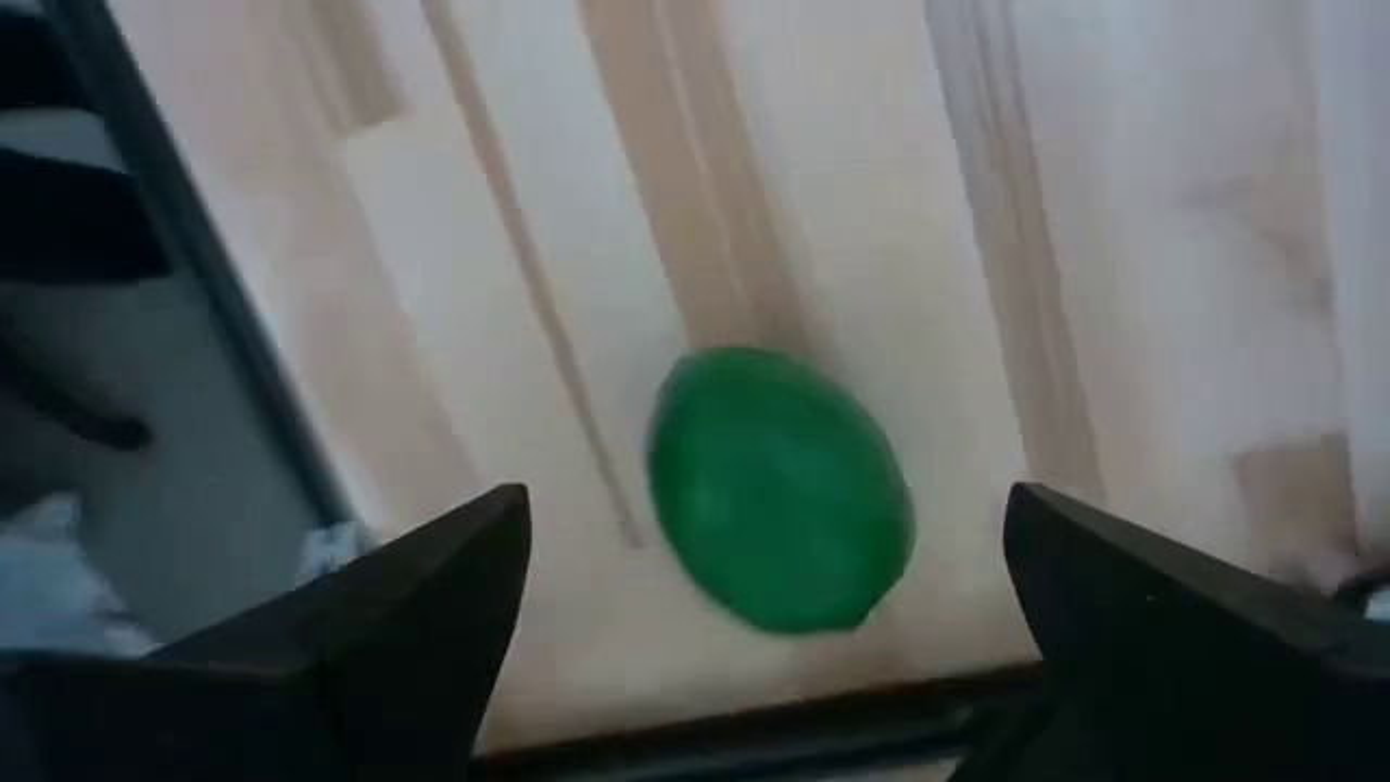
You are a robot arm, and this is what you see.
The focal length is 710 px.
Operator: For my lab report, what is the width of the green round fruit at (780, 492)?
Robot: around 84 mm
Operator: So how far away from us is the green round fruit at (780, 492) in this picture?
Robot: around 180 mm
